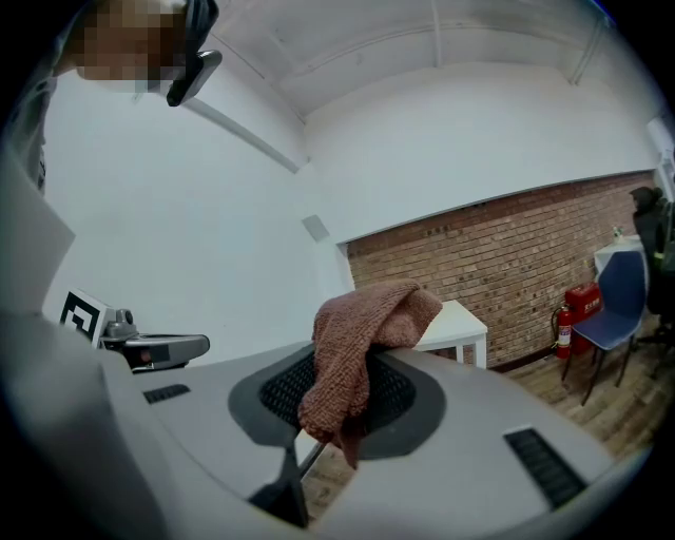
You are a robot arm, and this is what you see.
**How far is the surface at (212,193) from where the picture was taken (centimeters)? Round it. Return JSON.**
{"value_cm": 64}

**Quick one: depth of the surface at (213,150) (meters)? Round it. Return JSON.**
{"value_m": 0.65}

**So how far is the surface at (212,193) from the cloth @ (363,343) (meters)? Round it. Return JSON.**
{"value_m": 0.95}

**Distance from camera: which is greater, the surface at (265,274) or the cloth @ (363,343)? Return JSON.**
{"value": "surface at (265,274)"}

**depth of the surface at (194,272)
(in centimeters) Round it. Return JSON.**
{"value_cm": 51}

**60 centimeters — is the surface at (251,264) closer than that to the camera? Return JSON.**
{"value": false}

